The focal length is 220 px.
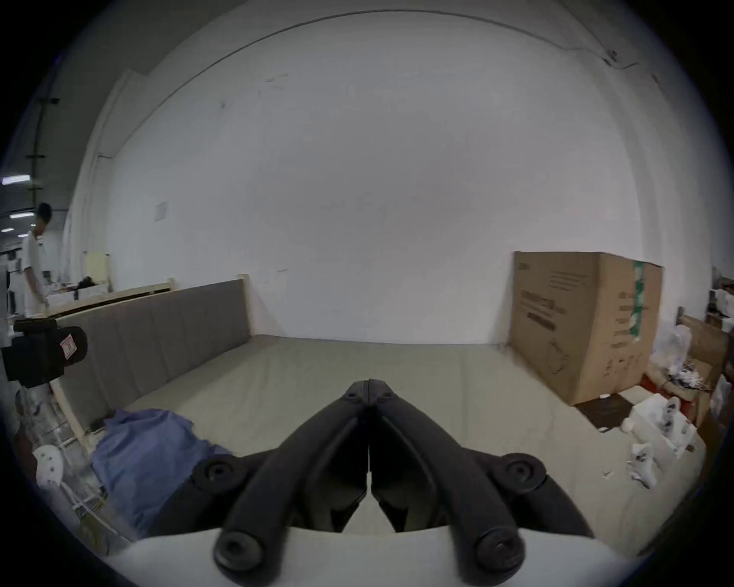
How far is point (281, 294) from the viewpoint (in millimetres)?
1195

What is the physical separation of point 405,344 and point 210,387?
0.910 meters

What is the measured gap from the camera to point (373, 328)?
1138mm

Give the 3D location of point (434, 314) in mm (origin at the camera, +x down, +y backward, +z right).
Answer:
(105, -1075, 346)

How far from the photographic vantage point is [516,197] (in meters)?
0.902

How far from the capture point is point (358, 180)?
1026 mm

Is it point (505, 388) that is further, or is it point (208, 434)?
point (505, 388)

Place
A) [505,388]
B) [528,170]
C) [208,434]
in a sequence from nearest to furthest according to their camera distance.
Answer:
1. [208,434]
2. [505,388]
3. [528,170]

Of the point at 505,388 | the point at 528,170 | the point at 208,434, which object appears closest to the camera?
the point at 208,434

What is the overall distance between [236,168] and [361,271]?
1.100 metres

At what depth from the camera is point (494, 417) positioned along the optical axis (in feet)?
1.618

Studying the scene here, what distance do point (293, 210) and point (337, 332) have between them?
72.1 centimetres

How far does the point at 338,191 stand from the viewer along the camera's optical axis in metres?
1.050

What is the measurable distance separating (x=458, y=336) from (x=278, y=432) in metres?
0.950

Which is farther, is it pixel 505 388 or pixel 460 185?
pixel 460 185

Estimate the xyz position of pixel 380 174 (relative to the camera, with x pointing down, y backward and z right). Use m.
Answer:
(-0.609, -1.004, 0.071)

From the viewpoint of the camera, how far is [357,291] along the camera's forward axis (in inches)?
44.09

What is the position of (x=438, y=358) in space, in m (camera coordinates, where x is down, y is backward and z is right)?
(0.288, -0.911, 0.320)

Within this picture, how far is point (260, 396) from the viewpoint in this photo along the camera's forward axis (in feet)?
2.052

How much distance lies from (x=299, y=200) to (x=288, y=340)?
779mm

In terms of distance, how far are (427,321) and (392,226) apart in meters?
0.515

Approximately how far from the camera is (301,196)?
1.084m
